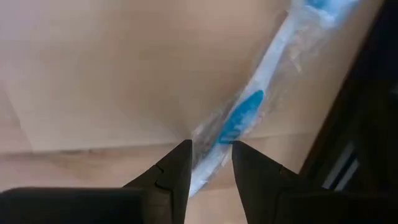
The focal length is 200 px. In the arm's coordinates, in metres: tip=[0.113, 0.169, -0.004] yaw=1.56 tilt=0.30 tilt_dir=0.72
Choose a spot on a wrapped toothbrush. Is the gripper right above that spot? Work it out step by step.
Wrapped toothbrush: at (249, 112)
Spot straight below the gripper: (213, 140)
Gap right in the image ≈ 0.019 m
Gap up in the image ≈ 0.016 m
Image right, in the arm's axes = (cos(yaw), sin(yaw)) = (cos(1.56), sin(1.56)) = (0.011, 1.000)
Image up, in the arm's axes = (-sin(yaw), cos(yaw)) = (-1.000, 0.011)
Move = gap right · image right + gap up · image up = 0.019 · (0.011, 1.000) + 0.016 · (-1.000, 0.011) = (-0.016, 0.019) m
Goal = tip + move = (0.113, 0.169) + (-0.016, 0.019) = (0.097, 0.188) m
Distance to move = √((-0.016)² + 0.019²) = 0.025 m
Lined up (within 0.02 m)? 0.025 ≥ 0.02, so no
